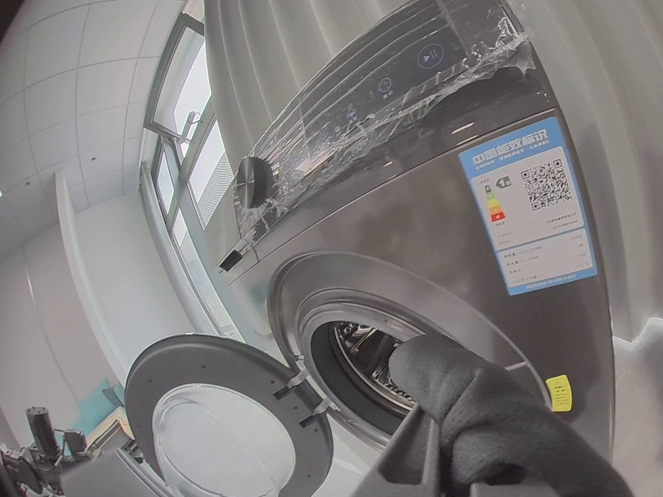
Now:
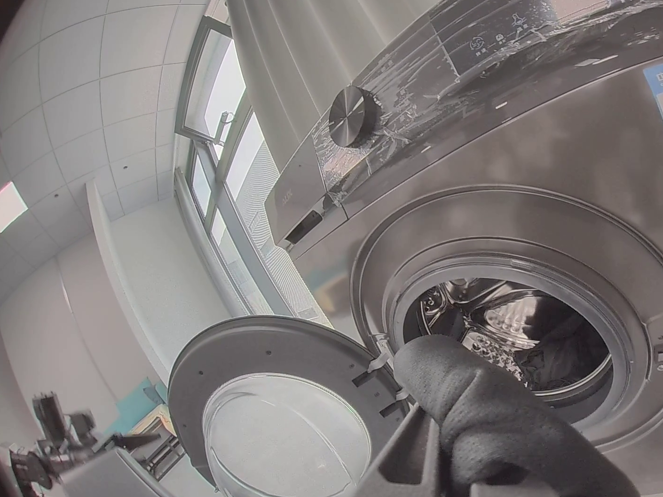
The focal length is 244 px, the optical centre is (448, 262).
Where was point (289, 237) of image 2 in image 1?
[222, 265]
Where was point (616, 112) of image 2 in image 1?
[435, 198]
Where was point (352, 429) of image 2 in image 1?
[276, 436]
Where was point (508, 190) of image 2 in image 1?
[359, 258]
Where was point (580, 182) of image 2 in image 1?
[410, 258]
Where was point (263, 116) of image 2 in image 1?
[224, 124]
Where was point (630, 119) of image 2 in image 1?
[448, 204]
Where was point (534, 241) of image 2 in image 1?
[390, 299]
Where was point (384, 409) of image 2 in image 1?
[303, 420]
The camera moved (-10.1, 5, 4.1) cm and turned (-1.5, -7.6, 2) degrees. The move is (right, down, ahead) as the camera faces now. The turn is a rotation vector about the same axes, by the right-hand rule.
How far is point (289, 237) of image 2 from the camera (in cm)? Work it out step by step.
Match in image 1: (222, 265)
Lens distortion: too large to triangulate
Depth by eye ≈ 34.9 cm
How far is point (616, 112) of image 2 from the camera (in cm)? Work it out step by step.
Match in image 1: (435, 198)
Lens distortion: too large to triangulate
Depth by eye ≈ 12.8 cm
